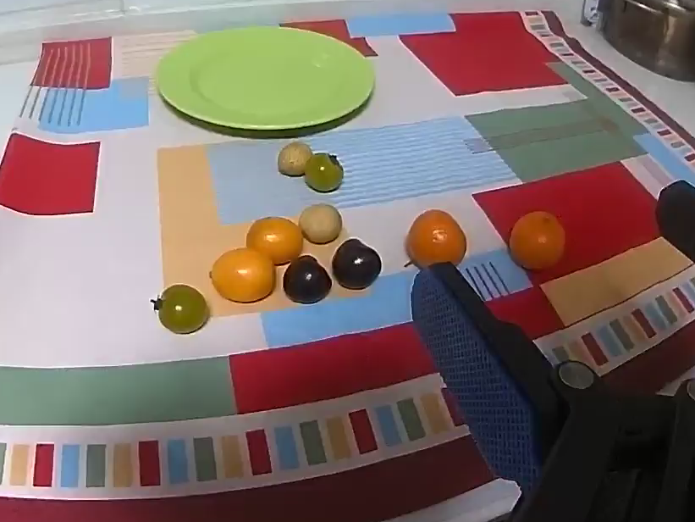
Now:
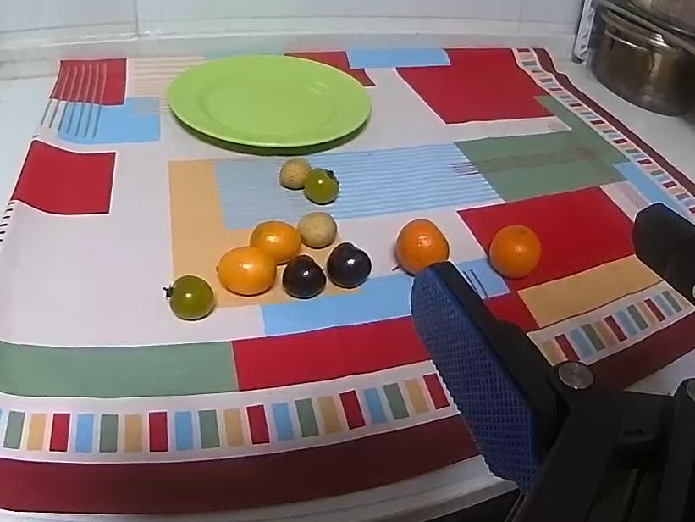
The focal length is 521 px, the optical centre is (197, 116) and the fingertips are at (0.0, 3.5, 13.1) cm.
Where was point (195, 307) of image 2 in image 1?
[187, 320]
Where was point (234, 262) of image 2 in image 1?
[230, 266]
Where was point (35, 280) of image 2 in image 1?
[17, 293]
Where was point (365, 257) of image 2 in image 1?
[373, 255]
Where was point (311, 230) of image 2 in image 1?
[314, 225]
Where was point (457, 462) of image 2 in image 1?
[477, 487]
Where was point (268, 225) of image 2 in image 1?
[266, 222]
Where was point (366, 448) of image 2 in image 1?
[379, 475]
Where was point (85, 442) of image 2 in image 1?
[70, 476]
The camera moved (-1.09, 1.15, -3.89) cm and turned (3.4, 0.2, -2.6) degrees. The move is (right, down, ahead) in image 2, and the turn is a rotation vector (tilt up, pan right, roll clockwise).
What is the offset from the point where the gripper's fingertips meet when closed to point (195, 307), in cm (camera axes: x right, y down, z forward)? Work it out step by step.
In image 1: (187, 320)
Lens distortion: small
Without the rotation = (187, 320) rotated by (-3.4, -0.2, 2.6) degrees = (175, 356)
Disparity in y = 356 - 307 = 49 px
Pixels from centre = 356 - 116 = 240 px
Depth = (focal length * move down - pixels from centre * move ahead) / disparity = (521 * 1.15 - 240 * (-3.89)) / 49 = (599.15 - (-933.6)) / 49 = 1532.75 / 49 = 31.3 cm
Right of the camera: about -0.1 cm
Down from the camera: about 12.0 cm
Offset = (right, down, depth) - fingertips = (-0.1, 12.0, 31.3) - (0.0, 3.5, 13.1) = (-0.1, 8.5, 18.2) cm
If I closed now, would that point be between the fingertips? no
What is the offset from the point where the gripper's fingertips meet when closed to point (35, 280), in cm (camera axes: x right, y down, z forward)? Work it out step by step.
In image 1: (17, 293)
Lens distortion: large, but it has little effect on this depth
Without the rotation = (17, 293) rotated by (-3.4, -0.2, 2.6) degrees = (2, 320)
Disparity in y = 320 - 280 = 40 px
Pixels from centre = 320 - 116 = 204 px
Depth = (focal length * move down - pixels from centre * move ahead) / disparity = (521 * 1.15 - 204 * (-3.89)) / 40 = (599.15 - (-793.56)) / 40 = 1392.71 / 40 = 34.8 cm
Right of the camera: about -11.6 cm
Down from the camera: about 11.8 cm
Offset = (right, down, depth) - fingertips = (-11.6, 11.8, 34.8) - (0.0, 3.5, 13.1) = (-11.6, 8.3, 21.7) cm
If I closed now, would that point be between the fingertips? no
